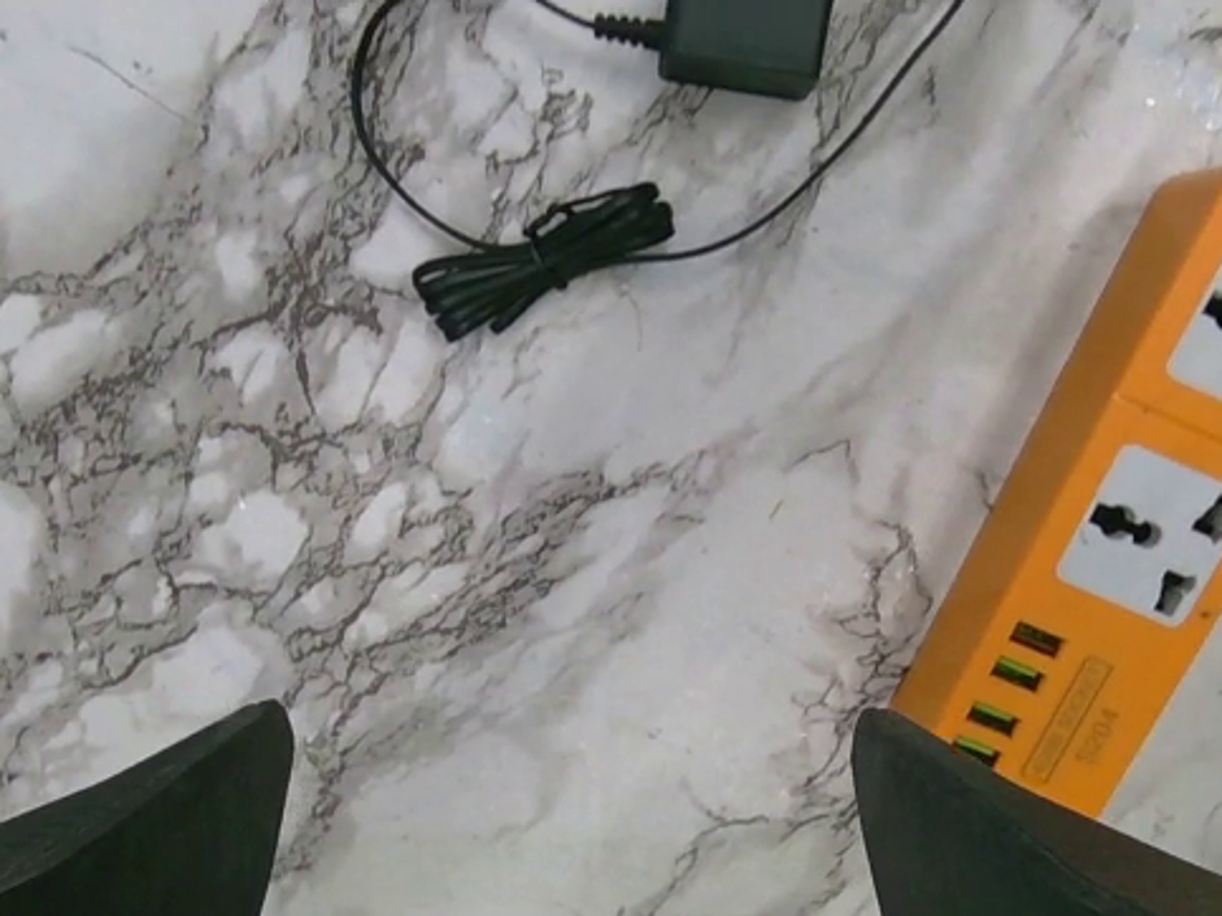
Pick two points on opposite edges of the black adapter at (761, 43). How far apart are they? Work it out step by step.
Physical size ≈ 3.4 cm
Endpoints: (659, 43), (823, 43)
Size in the image = 823 − 659 = 164 px
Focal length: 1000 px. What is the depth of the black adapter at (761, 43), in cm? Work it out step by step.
Depth = focal length × physical size / size in the image = 1000 × 3.4 / 164 = 20.7 cm
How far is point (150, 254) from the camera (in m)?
0.247
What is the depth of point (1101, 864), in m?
0.087
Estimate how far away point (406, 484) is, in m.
0.260
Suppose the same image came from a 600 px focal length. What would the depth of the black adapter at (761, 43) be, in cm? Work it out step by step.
Depth = focal length × physical size / size in the image = 600 × 3.4 / 164 = 12.4 cm
